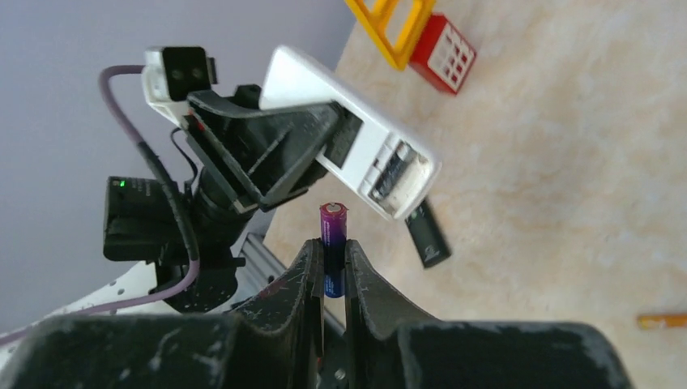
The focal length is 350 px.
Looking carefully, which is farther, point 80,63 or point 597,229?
point 80,63

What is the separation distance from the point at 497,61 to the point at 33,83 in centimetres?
64.4

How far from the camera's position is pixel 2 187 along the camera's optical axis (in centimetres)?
50.7

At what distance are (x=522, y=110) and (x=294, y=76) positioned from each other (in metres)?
0.316

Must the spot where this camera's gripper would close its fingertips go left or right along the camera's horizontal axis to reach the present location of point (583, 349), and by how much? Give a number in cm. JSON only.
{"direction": "right", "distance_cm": 2.7}

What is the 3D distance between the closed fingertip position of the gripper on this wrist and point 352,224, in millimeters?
425

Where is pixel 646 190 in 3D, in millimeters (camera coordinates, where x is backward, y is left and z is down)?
(-319, -279, -6)

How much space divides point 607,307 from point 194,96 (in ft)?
1.301

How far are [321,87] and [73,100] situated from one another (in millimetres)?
508

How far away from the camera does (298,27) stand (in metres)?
0.692

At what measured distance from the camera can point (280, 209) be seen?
2.389ft

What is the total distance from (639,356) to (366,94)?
504mm

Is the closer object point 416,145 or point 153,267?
point 416,145

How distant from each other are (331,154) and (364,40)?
0.520 m

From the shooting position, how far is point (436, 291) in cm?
44.2

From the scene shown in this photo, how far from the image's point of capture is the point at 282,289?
9.0 centimetres

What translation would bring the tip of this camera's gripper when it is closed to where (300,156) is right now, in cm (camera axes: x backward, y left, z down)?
(-7.9, 2.4, -4.7)

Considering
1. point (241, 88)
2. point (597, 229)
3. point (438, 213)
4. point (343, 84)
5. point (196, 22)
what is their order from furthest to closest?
point (196, 22), point (438, 213), point (597, 229), point (241, 88), point (343, 84)

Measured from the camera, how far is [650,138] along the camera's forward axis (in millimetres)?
326

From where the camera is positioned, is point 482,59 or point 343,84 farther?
point 482,59

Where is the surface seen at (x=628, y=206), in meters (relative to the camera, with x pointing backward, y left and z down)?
(-0.325, -0.268, 0.009)

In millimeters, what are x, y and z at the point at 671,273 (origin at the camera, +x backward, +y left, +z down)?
(-295, -279, 65)

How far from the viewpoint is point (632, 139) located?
33.5 centimetres

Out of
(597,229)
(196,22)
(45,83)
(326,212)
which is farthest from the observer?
(196,22)

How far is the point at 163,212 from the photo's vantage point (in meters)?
0.289

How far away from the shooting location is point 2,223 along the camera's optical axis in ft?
1.706

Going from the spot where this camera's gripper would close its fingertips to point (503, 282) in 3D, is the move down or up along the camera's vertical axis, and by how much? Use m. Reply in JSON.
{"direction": "down", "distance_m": 0.075}
